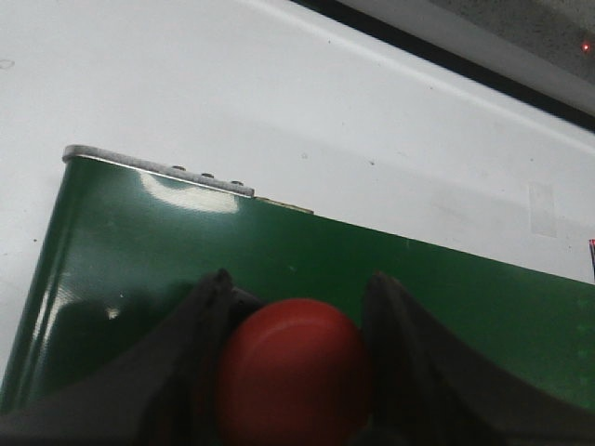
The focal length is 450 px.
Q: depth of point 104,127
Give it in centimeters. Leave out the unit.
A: 26.0
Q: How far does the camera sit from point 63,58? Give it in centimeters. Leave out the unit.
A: 26.0
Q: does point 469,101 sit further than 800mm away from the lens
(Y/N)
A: N
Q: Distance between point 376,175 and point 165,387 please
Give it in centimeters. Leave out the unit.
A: 27.8
